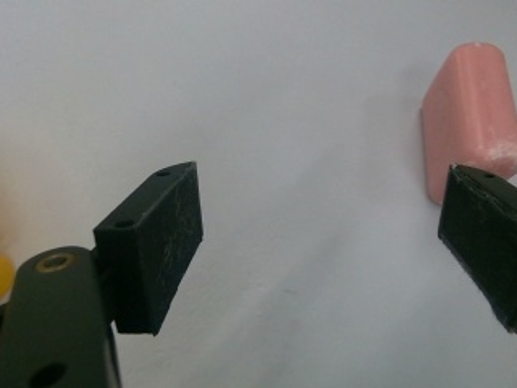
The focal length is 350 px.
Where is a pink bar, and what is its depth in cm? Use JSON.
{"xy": [470, 126], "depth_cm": 16.7}
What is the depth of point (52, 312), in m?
0.058
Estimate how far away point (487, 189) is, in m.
0.089
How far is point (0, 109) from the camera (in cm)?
21.9
